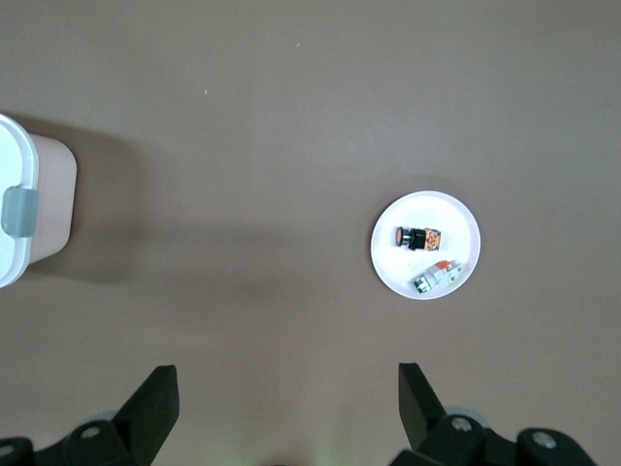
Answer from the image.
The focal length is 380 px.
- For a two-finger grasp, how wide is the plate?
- 0.18 meters
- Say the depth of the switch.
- 0.62 meters
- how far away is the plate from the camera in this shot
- 0.63 meters
